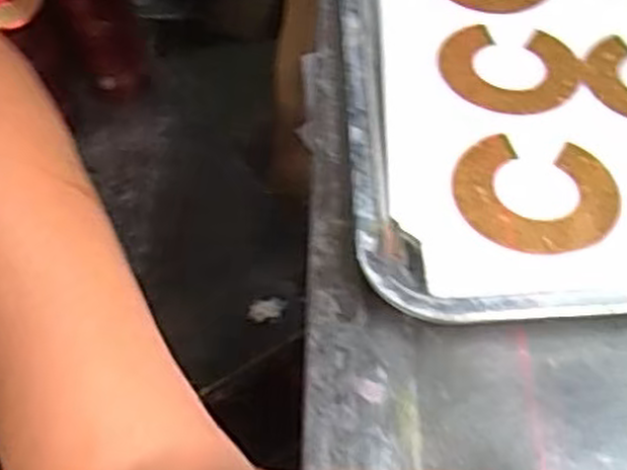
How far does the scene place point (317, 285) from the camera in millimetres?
361

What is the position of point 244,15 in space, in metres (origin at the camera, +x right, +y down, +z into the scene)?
(-0.136, -0.441, 1.604)

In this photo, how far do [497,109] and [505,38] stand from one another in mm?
67

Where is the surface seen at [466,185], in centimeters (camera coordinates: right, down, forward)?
(7.6, -2.4, 38.9)

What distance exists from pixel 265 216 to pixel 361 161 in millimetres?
631

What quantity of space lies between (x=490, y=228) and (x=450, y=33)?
15.4 cm

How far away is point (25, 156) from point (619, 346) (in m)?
0.24

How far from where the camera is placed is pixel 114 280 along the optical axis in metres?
0.26

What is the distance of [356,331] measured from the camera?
0.34m

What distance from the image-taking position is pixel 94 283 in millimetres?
249

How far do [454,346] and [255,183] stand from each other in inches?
27.54

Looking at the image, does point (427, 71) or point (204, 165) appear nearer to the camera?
point (427, 71)

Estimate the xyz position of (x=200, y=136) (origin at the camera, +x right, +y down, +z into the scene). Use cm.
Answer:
(-13.9, -12.6, 102.5)

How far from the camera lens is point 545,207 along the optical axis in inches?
14.90

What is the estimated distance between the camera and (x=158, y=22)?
156.3 cm

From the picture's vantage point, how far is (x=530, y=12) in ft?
1.60

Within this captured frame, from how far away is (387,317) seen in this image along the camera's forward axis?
13.71 inches

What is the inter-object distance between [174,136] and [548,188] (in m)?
0.69

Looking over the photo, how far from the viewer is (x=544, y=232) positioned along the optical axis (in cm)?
37.0
